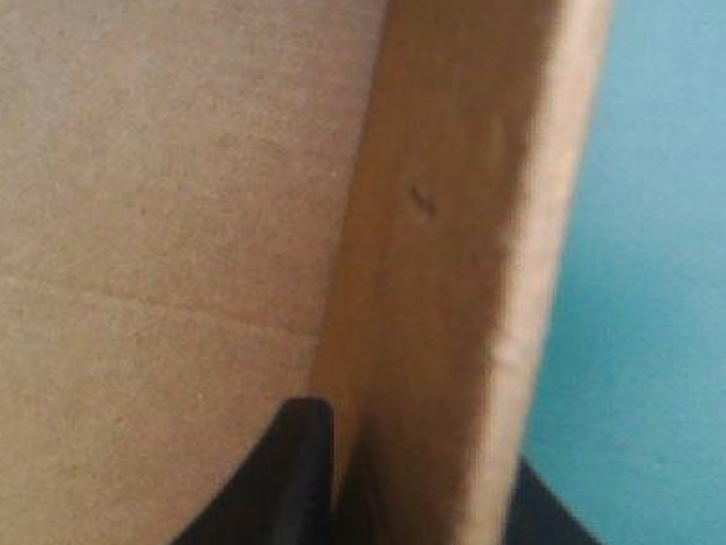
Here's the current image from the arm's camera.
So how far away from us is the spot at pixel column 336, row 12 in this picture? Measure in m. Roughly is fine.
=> 0.16 m
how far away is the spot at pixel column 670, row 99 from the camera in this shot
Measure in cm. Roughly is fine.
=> 17 cm
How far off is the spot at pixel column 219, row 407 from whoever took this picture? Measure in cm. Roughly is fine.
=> 18 cm
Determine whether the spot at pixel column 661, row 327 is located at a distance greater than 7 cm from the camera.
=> yes
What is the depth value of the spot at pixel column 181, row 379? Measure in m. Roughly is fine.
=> 0.18 m
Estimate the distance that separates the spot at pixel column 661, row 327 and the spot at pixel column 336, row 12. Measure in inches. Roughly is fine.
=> 3 in
